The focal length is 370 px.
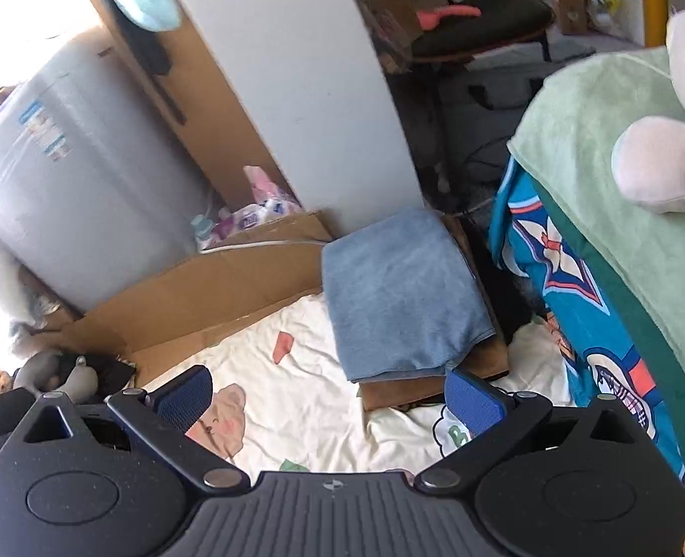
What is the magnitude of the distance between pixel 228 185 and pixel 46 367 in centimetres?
80.2

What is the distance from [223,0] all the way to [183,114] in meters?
0.438

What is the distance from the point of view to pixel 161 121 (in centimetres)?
88.0

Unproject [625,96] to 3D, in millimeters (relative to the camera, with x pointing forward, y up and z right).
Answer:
(281, 199, 310)

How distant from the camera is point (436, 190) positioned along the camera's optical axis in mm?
943

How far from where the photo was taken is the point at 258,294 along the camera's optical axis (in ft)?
2.880

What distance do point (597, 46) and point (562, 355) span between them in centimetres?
160.9

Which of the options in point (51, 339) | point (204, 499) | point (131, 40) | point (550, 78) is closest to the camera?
point (204, 499)

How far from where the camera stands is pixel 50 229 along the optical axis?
687 millimetres

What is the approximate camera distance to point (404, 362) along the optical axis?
21.98 inches

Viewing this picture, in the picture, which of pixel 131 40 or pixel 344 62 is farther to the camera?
pixel 131 40

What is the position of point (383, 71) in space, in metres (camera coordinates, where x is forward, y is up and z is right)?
(0.606, 0.378, 0.077)

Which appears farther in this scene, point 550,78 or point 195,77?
point 195,77

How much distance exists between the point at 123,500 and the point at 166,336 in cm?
105.4

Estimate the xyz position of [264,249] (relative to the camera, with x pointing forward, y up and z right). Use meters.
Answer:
(0.776, 0.061, -0.165)

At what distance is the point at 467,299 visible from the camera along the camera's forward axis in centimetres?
58.2

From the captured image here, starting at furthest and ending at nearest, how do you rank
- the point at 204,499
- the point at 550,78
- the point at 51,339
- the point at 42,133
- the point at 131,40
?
the point at 51,339, the point at 131,40, the point at 42,133, the point at 550,78, the point at 204,499

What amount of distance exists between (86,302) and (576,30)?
7.791 feet

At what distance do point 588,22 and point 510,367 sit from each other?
1883mm

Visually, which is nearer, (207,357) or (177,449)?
(177,449)

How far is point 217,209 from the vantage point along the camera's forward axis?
1015mm

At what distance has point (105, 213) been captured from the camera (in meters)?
0.709

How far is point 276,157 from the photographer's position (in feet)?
2.110
